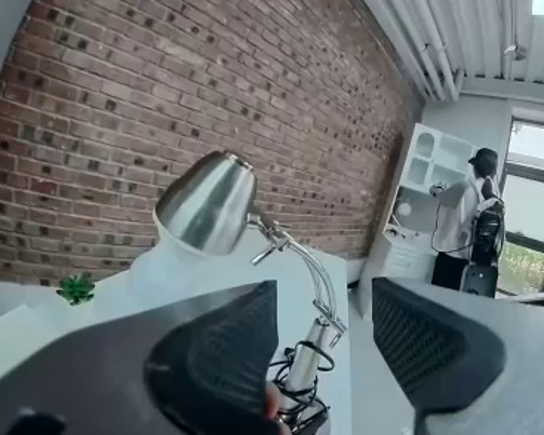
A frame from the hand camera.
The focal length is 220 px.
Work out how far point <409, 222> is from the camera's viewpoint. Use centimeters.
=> 216
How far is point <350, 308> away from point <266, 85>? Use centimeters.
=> 207
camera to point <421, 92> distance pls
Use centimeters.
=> 212
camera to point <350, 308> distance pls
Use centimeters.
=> 210
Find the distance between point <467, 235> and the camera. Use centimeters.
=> 120
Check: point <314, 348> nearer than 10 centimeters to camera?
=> No
